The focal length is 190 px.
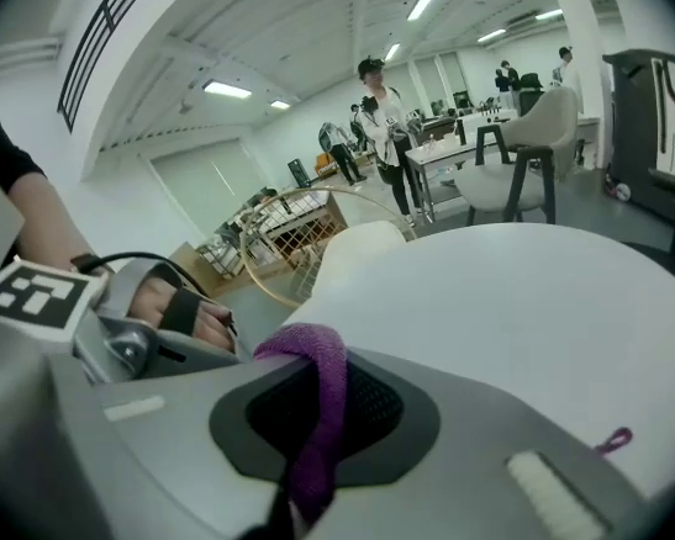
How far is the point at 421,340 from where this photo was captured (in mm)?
162

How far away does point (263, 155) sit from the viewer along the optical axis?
4.635 metres

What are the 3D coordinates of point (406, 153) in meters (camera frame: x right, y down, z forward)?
(0.585, -0.965, 1.345)

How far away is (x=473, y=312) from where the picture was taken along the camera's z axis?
15.2cm

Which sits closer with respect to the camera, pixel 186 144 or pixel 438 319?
pixel 438 319

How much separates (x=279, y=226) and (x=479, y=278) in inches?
56.66

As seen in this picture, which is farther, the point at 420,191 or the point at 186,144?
the point at 186,144

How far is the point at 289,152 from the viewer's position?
15.004 ft

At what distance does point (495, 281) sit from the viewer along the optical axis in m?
0.157

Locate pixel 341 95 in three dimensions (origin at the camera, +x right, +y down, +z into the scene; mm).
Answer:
(132, -4687, 3849)

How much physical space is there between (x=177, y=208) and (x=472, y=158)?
13.575 ft

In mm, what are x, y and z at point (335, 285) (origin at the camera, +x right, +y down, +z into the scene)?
(-4, 22, 269)

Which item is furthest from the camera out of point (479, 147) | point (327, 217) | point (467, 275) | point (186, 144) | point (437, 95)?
point (437, 95)

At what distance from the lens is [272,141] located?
444.1 centimetres

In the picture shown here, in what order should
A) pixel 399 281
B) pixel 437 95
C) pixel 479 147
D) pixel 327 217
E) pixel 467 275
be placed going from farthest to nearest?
1. pixel 437 95
2. pixel 327 217
3. pixel 479 147
4. pixel 399 281
5. pixel 467 275

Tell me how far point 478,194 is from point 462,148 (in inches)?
25.66

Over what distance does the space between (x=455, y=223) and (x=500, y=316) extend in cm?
148.0

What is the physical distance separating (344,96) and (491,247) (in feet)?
19.344

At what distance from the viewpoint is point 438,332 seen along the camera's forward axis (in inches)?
6.26

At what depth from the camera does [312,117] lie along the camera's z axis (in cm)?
414.9

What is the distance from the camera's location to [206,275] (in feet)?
9.275
